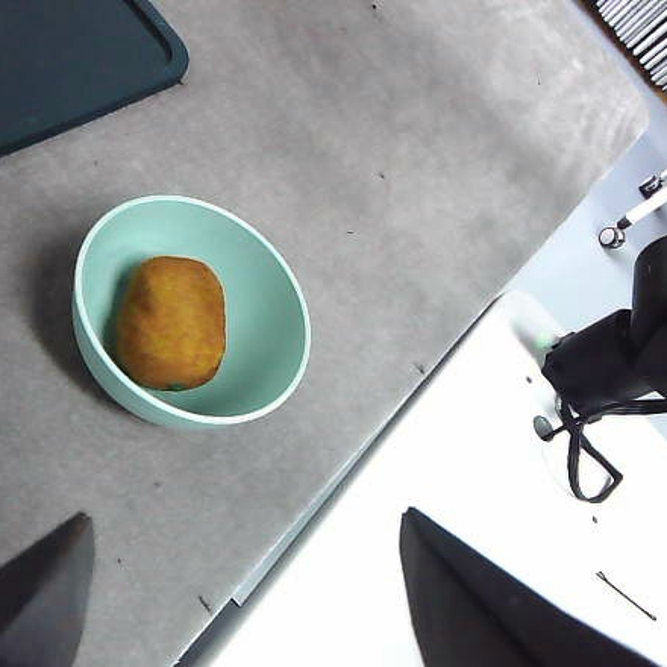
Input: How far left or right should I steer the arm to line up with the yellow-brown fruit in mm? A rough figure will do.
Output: left: 38
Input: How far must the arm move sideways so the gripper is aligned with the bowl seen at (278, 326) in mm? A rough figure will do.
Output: right: 14
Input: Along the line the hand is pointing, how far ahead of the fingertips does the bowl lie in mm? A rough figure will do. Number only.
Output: 244
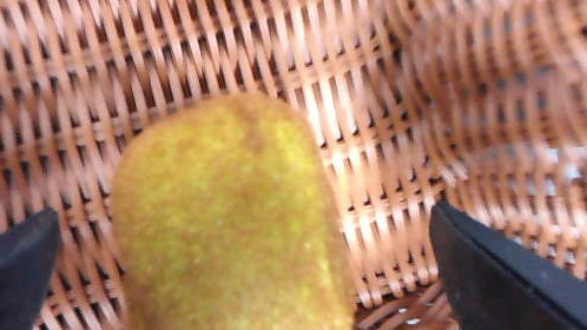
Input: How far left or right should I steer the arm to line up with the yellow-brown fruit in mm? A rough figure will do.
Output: left: 4
